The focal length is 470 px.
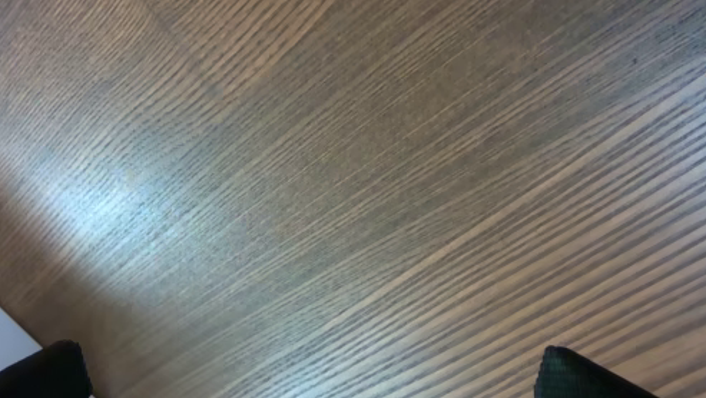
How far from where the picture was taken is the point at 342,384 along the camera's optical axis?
271 mm

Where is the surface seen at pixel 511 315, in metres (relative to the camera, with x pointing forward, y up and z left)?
(0.246, -0.060, -0.081)

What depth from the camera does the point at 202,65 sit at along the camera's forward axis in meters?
0.216

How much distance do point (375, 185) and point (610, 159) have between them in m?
0.104

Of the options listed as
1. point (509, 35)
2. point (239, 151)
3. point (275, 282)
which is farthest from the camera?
point (275, 282)

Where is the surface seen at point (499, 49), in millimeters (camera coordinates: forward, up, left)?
(204, 64, -62)

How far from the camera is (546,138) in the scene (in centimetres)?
21.5

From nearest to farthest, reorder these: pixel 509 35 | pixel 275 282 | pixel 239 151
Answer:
1. pixel 509 35
2. pixel 239 151
3. pixel 275 282

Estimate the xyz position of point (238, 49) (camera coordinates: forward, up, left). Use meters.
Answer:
(0.212, 0.070, 0.054)

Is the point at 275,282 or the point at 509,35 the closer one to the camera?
the point at 509,35

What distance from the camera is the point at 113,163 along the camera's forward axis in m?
0.237

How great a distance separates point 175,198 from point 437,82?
5.71 inches

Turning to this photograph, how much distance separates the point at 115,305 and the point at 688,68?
12.25 inches

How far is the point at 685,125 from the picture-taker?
0.685 feet

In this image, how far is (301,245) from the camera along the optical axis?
24.3 cm

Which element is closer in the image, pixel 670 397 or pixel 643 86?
pixel 643 86

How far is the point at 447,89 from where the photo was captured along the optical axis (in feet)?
0.693

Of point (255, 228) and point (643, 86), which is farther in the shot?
point (255, 228)

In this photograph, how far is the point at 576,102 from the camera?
0.685 ft

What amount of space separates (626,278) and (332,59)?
174 millimetres

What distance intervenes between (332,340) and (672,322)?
0.169 meters

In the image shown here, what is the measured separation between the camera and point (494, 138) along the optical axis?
217 millimetres

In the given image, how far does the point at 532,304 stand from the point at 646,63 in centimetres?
12.1
